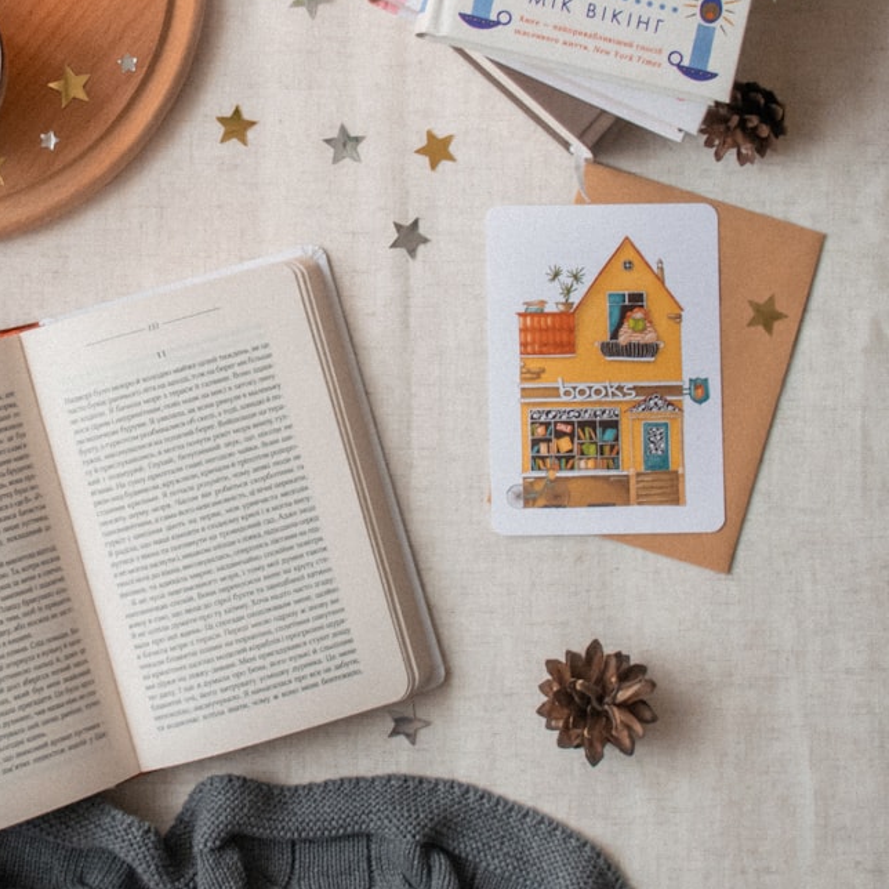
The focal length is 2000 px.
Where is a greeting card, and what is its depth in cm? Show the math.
Pixel: (603, 367)
Endpoints: (598, 207), (609, 530)
Span in pixels = √((609 − 598)² + (530 − 207)²) = 323 px
Actual span ≈ 14.4 cm
Depth = focal length × actual span / span in pixels = 2000 × 14.4 / 323 = 89.2 cm
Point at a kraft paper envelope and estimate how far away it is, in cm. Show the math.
Pixel: (740, 341)
Endpoints: (729, 568), (732, 206)
Span in pixels = √((732 − 729)² + (568 − 206)²) = 362 px
Actual span ≈ 16.1 cm
Depth = focal length × actual span / span in pixels = 2000 × 16.1 / 362 = 89.0 cm
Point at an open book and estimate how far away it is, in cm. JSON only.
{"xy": [72, 554], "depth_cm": 88.6}
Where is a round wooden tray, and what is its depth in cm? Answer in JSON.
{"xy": [33, 8], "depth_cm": 88.5}
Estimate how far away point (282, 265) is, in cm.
88.8
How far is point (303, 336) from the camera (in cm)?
88.8
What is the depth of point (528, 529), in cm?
89.3
